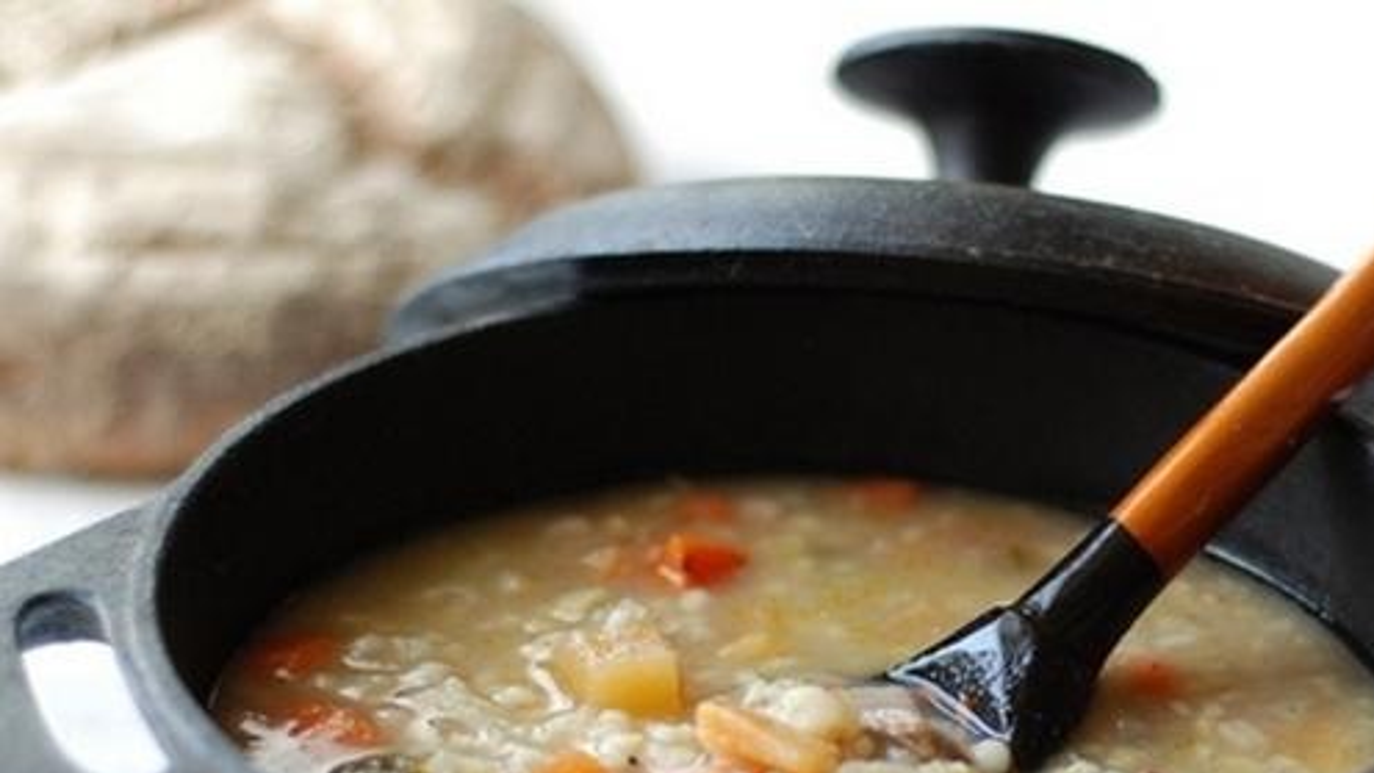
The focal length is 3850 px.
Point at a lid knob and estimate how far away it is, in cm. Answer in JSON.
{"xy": [995, 92], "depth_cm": 74.9}
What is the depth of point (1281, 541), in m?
0.691
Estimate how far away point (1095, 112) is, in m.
0.762
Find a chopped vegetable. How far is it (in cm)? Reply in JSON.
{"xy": [763, 741], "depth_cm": 60.8}
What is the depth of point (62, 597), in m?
0.596
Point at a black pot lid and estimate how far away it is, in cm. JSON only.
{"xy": [923, 223], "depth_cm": 67.1}
